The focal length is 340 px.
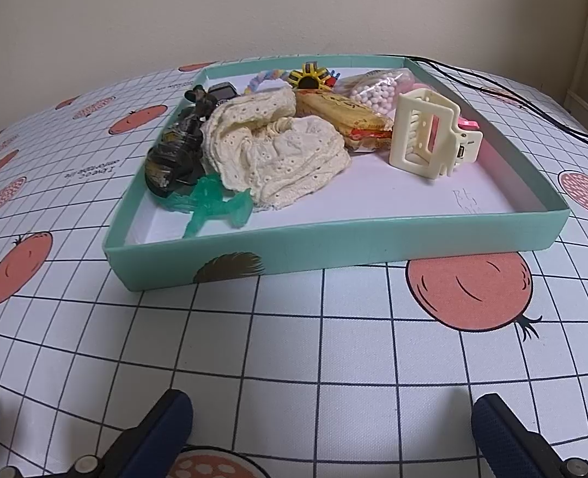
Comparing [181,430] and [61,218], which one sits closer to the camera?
[181,430]

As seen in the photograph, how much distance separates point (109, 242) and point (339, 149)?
0.130m

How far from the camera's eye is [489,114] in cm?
29.6

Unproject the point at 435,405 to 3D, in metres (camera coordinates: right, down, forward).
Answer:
(0.051, 0.059, 0.102)

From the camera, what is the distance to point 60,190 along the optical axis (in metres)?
0.245

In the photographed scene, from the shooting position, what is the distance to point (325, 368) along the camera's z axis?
11.8cm

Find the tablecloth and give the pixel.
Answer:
(324, 349)

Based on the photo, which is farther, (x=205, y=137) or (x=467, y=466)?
(x=205, y=137)

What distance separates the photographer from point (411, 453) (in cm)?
9.1

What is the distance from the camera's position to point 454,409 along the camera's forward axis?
100 mm

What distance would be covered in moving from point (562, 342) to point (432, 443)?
0.273 ft

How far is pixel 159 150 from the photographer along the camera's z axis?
0.167 meters

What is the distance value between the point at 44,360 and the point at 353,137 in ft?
0.695

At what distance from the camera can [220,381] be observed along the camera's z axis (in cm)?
11.7

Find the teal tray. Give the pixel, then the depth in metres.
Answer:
(324, 247), 0.141 metres

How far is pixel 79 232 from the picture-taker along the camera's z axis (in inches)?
7.69

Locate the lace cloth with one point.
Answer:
(279, 152)

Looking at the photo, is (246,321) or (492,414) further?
(246,321)

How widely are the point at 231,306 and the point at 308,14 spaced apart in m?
0.523

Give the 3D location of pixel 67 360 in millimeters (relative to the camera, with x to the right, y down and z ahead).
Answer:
(-111, 51, 126)
